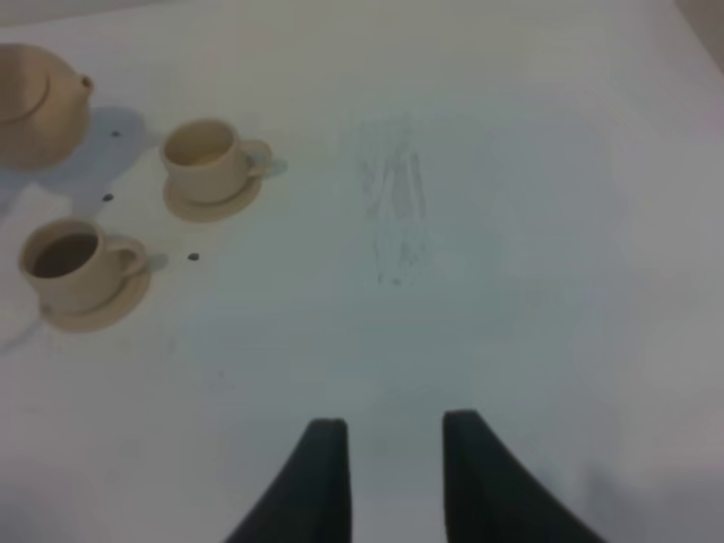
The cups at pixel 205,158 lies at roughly 46.2 centimeters from the camera.
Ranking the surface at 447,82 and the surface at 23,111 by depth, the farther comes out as the surface at 447,82.
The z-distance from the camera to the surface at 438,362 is 36.3 centimeters.
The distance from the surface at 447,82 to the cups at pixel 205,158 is 18.6 centimeters.
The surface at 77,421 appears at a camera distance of 37.3 centimeters.
